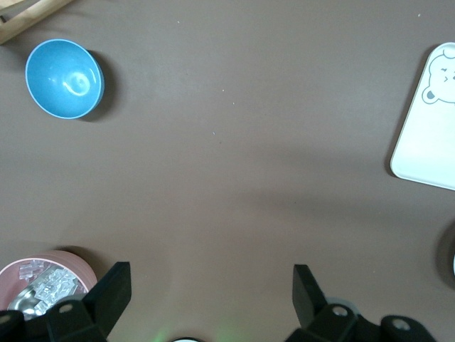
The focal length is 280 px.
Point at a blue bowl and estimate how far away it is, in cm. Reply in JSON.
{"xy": [64, 76], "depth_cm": 52.2}
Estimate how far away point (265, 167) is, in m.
0.578
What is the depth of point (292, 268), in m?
0.632
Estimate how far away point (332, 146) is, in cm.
56.8
